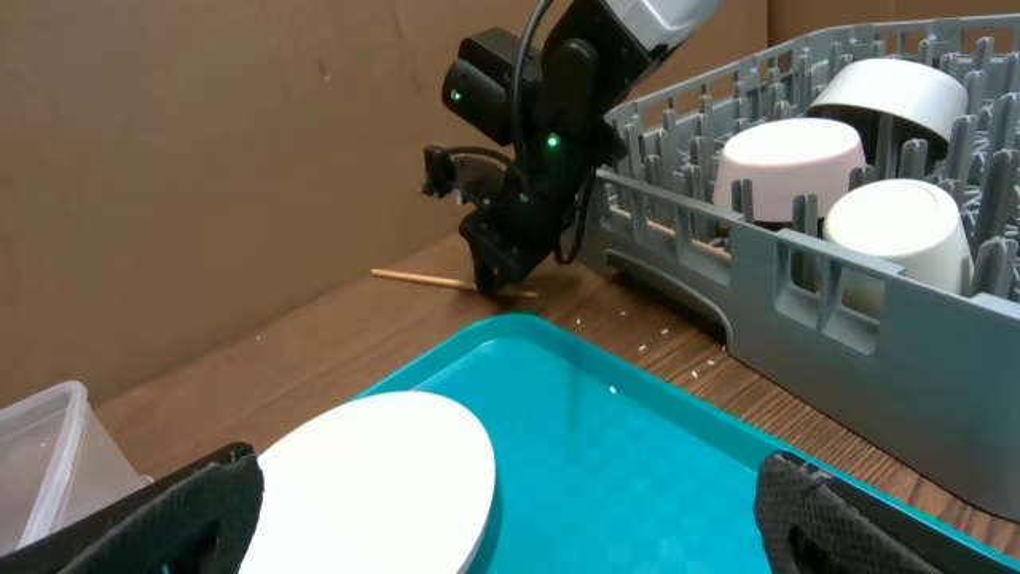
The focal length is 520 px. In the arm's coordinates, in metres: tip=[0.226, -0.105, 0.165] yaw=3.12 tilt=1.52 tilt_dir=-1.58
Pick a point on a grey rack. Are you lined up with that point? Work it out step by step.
Grey rack: at (909, 372)
Spot straight below the gripper: below the image
Error right in the image ≈ 0.167 m
Error up in the image ≈ 0.130 m
Image right, in the arm's axes = (cos(yaw), sin(yaw)) = (cos(3.12), sin(3.12)) = (-1.000, 0.022)
Image up, in the arm's axes = (-sin(yaw), cos(yaw)) = (-0.022, -1.000)
Move = error right × image right + error up × image up = 0.167 × (-1.000, 0.022) + 0.130 × (-0.022, -1.000) = (-0.170, -0.126) m
Target = tip + move = (0.226, -0.105) + (-0.170, -0.126) = (0.056, -0.231) m
Distance to move = √((-0.170)² + (-0.126)²) = 0.212 m
Lined up (within 0.02 m)? 0.212 ≥ 0.02, so no
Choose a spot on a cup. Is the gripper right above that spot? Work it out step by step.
Cup: at (799, 157)
Spot straight below the gripper: below the image
Error right in the image ≈ 0.195 m
Error up in the image ≈ 0.300 m
Image right, in the arm's axes = (cos(yaw), sin(yaw)) = (cos(3.12), sin(3.12)) = (-1.000, 0.022)
Image up, in the arm's axes = (-sin(yaw), cos(yaw)) = (-0.022, -1.000)
Move = error right × image right + error up × image up = 0.195 × (-1.000, 0.022) + 0.300 × (-0.022, -1.000) = (-0.202, -0.296) m
Target = tip + move = (0.226, -0.105) + (-0.202, -0.296) = (0.024, -0.401) m
Distance to move = √((-0.202)² + (-0.296)²) = 0.358 m
Lined up (within 0.02 m)? 0.358 ≥ 0.02, so no
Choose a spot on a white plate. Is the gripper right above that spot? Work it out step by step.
White plate: at (380, 472)
Spot straight below the gripper: below the image
Error right in the image ≈ -0.128 m
Error up in the image ≈ 0.166 m
Image right, in the arm's axes = (cos(yaw), sin(yaw)) = (cos(3.12), sin(3.12)) = (-1.000, 0.022)
Image up, in the arm's axes = (-sin(yaw), cos(yaw)) = (-0.022, -1.000)
Move = error right × image right + error up × image up = -0.128 × (-1.000, 0.022) + 0.166 × (-0.022, -1.000) = (0.124, -0.169) m
Target = tip + move = (0.226, -0.105) + (0.124, -0.169) = (0.350, -0.274) m
Distance to move = √(0.124² + (-0.169)²) = 0.210 m
Lined up (within 0.02 m)? 0.210 ≥ 0.02, so no
